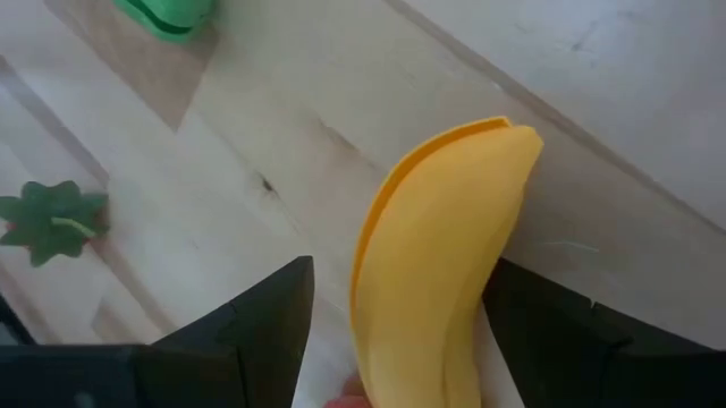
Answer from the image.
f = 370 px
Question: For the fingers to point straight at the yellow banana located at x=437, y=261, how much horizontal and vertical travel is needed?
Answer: Right 7 mm; up 13 mm

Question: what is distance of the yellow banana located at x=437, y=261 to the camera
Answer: About 88 mm

